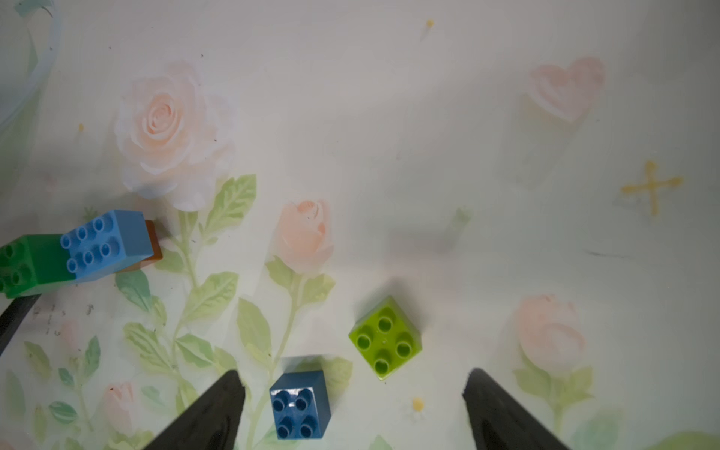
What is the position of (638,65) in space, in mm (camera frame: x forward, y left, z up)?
(137, -155, 86)

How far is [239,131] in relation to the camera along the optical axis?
0.194 metres

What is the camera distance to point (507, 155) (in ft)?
0.500

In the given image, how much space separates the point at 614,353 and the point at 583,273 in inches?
1.76

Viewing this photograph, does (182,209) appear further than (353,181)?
Yes

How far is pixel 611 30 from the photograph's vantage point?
5.50 inches

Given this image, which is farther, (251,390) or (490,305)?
(251,390)

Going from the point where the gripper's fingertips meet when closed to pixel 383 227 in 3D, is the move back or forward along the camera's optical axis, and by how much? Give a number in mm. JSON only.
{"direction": "forward", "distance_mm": 75}

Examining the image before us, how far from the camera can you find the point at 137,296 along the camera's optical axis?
21.9 centimetres

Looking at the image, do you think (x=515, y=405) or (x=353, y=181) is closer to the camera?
(x=515, y=405)

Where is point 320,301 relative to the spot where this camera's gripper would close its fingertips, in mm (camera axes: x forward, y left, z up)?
(86, 24, 6)

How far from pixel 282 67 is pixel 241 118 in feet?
0.153

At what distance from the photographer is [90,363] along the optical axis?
23.3 cm

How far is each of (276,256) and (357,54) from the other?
144 millimetres

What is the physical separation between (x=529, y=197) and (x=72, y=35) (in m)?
0.402

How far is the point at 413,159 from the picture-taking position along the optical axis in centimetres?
16.5

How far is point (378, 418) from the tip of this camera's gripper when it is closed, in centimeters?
10.4

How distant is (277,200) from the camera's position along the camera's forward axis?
0.187m

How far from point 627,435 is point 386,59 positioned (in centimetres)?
25.4

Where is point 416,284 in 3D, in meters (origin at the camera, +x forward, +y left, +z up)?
(0.166, -0.042, -0.031)

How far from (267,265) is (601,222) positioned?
213mm

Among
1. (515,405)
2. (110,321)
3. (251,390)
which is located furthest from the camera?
(110,321)

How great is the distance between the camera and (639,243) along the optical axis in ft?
0.455

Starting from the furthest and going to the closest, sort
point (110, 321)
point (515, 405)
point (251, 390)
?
point (110, 321), point (251, 390), point (515, 405)

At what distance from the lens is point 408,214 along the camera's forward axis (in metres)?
0.166

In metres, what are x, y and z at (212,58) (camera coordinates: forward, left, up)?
(0.198, 0.111, 0.130)

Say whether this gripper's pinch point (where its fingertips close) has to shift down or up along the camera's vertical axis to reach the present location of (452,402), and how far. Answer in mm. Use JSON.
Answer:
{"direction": "down", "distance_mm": 50}
